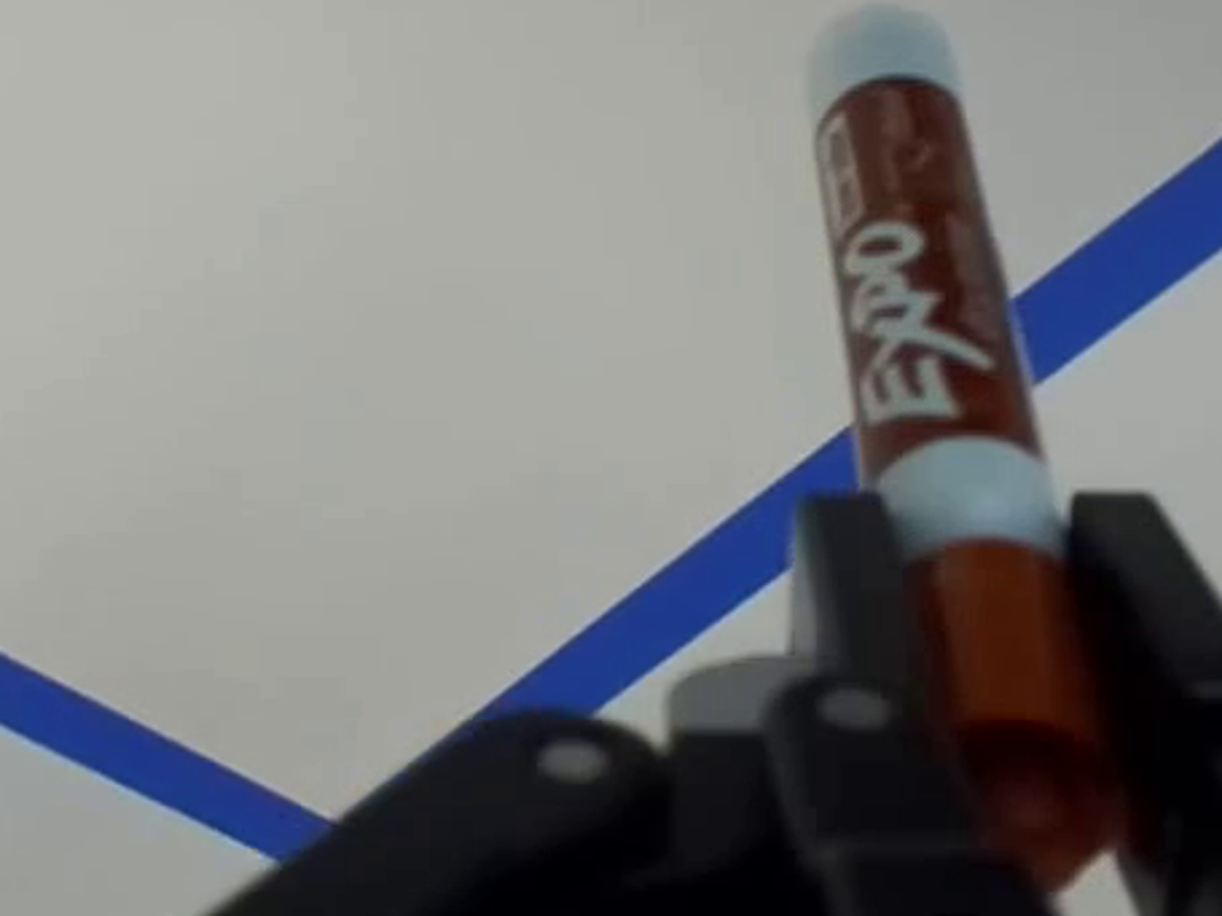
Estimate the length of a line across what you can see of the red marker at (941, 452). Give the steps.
Real size ≈ 1.6 cm
Edges: (859, 472), (1037, 429)
Apparent size = sqrt((1037 - 859)^2 + (472 - 429)^2) = 183 px
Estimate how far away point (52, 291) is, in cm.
42.3
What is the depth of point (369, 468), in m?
0.461
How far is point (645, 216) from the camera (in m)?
0.415
